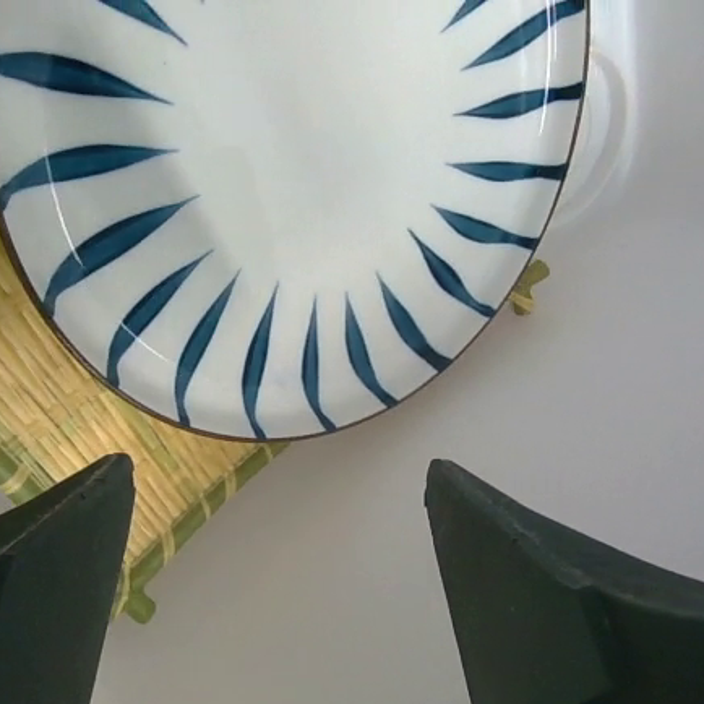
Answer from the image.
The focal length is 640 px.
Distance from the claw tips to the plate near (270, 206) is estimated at 10 cm.
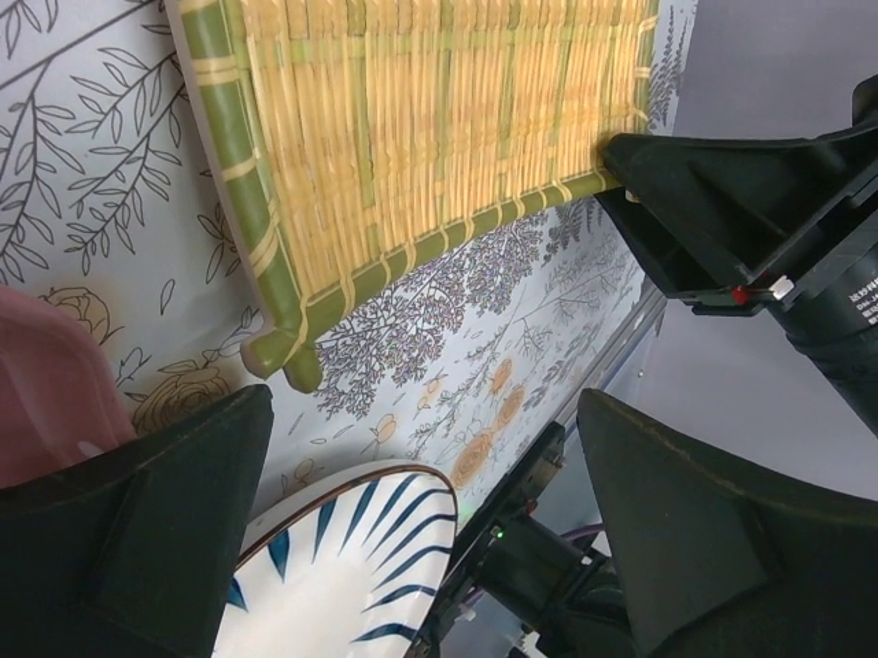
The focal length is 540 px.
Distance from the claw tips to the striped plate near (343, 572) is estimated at 12 cm.
